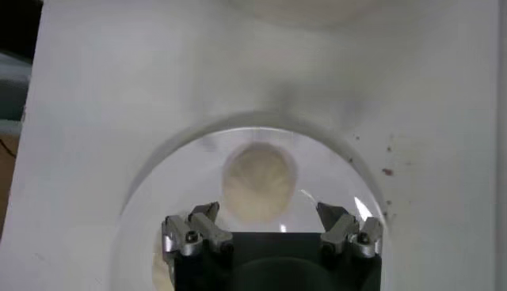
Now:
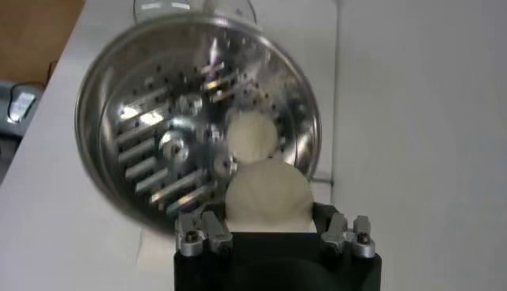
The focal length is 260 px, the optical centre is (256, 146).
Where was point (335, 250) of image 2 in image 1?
on the gripper
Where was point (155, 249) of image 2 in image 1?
out of view
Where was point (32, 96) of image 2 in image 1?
out of view
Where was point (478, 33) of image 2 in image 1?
out of view
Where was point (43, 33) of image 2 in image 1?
out of view
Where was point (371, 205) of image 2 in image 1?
out of view
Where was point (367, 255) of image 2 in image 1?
on the gripper
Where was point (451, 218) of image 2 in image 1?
out of view
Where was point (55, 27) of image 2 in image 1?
out of view
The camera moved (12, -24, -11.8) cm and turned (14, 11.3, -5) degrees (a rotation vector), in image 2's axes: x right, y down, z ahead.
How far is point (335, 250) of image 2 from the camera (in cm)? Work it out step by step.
Match in image 1: it moves with the camera, so can't triangulate
Estimated depth ≈ 14.5 cm
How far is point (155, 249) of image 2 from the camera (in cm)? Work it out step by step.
Match in image 1: out of view, so can't triangulate
Estimated depth ≈ 32.2 cm
